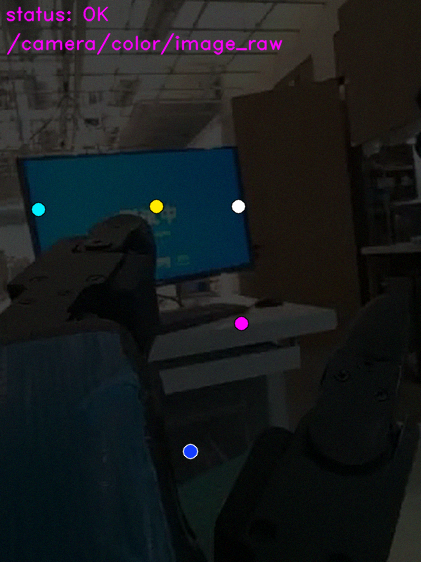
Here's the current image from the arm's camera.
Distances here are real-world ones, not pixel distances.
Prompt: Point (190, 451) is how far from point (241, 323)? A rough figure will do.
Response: Around 0.6 m.

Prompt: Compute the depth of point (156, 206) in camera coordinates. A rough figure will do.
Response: 1.6 m, roughly.

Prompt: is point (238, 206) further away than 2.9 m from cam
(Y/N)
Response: N

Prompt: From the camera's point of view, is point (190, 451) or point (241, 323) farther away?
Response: I'd go with point (190, 451).

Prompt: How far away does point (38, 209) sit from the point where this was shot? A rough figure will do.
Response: I'd say 1.5 m.

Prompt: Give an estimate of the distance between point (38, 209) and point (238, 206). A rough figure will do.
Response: It's about 0.6 m.

